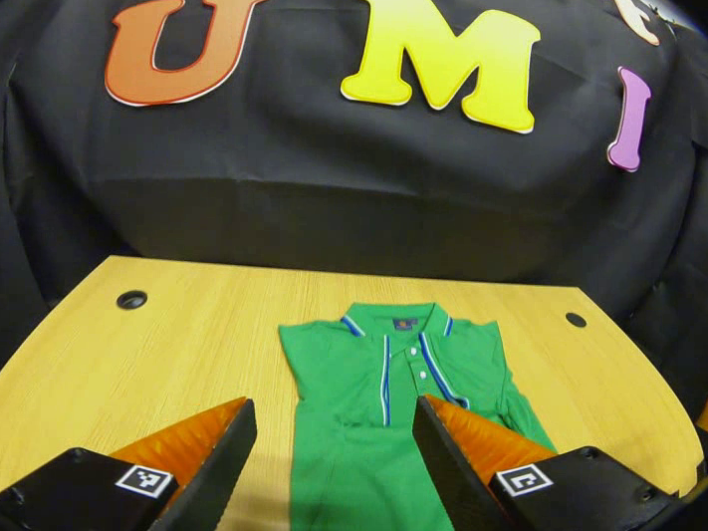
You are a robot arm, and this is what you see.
**Question:** Which is farther out, the light wooden table seen at [174, 350] or the green polo shirt seen at [363, 449]?
A) the green polo shirt
B) the light wooden table
**Answer:** B

**Question:** Distance of pixel [397, 301] from the lens?
A) 36 cm
B) 17 cm
C) 51 cm
D) 25 cm
**Answer:** C

**Question:** I'd like the distance from the camera to pixel [293, 479].
A) 21 cm
B) 15 cm
**Answer:** A

**Question:** What's the depth of pixel [421, 353] in this frame?
A) 72 cm
B) 39 cm
**Answer:** B

**Question:** Give me the direct distance from the green polo shirt seen at [363, 449] to the light wooden table seen at [174, 350].
A) 26 cm
B) 56 cm
C) 12 cm
**Answer:** A

